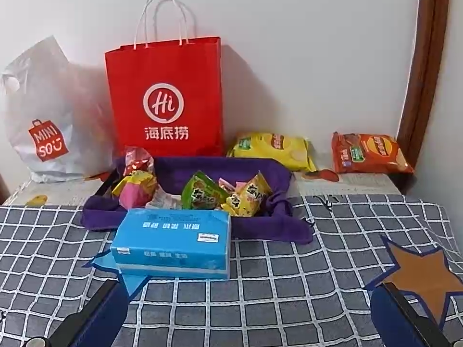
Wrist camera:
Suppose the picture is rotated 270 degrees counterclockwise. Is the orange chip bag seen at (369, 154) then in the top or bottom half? Bottom.
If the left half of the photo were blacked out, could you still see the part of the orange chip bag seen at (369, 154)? Yes.
